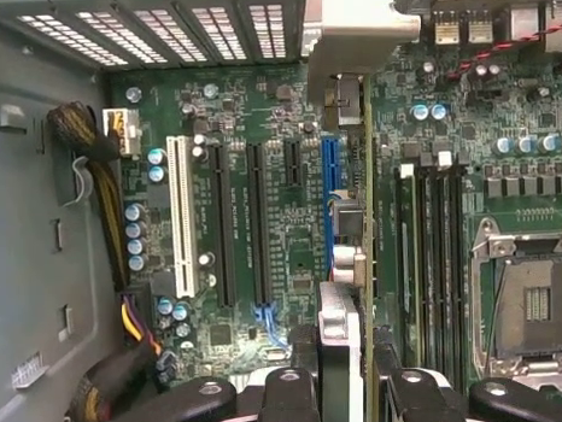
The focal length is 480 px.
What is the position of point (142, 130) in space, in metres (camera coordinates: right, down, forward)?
(-0.075, -0.044, 0.264)

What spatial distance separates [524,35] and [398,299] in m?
0.155

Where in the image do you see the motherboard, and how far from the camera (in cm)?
(244, 203), 26.6 cm

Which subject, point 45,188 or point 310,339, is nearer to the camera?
point 310,339

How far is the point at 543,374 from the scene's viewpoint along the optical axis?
26.2cm

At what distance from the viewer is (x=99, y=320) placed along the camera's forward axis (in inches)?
9.77

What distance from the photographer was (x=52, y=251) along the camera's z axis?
0.682ft

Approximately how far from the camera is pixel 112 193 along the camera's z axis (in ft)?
0.820

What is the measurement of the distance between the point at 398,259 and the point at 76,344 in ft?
0.550

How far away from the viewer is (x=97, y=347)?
245 mm

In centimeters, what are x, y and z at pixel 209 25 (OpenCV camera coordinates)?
(-2.8, -7.3, 18.8)

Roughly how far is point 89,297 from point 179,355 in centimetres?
6.4

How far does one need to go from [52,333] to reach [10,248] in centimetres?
4.6

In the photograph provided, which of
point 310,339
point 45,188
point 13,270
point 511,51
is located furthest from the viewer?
point 511,51

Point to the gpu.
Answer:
(350, 263)

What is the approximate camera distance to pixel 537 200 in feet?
0.854

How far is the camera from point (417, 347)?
26.5 centimetres

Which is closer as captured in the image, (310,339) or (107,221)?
(310,339)

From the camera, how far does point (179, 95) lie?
262 millimetres
